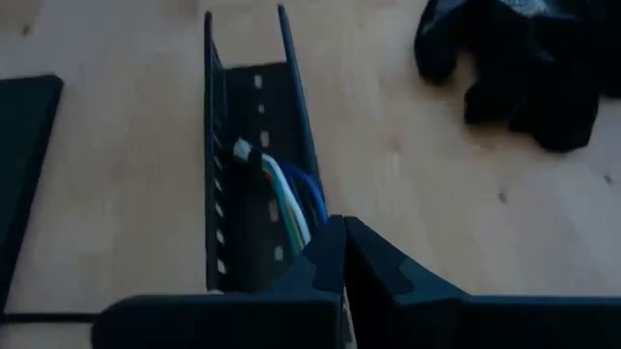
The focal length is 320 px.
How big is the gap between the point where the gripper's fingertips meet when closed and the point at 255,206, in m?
0.084

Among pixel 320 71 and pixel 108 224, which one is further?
pixel 320 71

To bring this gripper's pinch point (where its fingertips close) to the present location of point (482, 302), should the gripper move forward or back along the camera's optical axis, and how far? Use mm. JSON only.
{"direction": "back", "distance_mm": 74}

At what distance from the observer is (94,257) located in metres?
0.169

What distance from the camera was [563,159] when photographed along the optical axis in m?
0.203

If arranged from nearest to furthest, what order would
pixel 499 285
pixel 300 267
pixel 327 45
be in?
pixel 300 267, pixel 499 285, pixel 327 45

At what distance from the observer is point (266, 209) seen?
18.1cm

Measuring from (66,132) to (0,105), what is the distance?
0.052 m

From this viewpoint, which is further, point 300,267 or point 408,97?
point 408,97

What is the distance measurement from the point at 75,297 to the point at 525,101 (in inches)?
11.18

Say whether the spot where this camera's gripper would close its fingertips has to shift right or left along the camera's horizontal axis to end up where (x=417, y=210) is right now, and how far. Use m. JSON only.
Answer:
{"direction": "right", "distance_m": 0.052}

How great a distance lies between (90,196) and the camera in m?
0.185

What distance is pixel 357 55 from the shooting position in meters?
0.243

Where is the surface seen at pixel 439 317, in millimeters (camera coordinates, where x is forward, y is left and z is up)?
(41, -17, -19)

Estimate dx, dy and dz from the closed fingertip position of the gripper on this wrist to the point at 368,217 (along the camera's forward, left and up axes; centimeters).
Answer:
(7.3, -2.2, -0.6)

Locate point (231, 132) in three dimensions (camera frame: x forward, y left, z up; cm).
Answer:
(20.7, 5.3, 2.8)

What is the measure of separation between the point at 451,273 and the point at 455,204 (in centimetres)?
4.2

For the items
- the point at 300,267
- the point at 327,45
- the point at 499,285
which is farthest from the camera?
the point at 327,45

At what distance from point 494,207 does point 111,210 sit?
8.85 inches

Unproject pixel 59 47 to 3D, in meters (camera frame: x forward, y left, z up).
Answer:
(0.241, 0.195, 0.098)

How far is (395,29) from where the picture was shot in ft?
0.848

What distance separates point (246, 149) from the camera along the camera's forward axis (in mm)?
186

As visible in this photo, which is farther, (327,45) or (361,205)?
(327,45)

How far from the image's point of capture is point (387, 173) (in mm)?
196

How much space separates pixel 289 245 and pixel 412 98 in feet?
0.447

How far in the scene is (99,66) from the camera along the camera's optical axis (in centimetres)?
23.3

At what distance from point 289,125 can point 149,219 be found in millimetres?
101
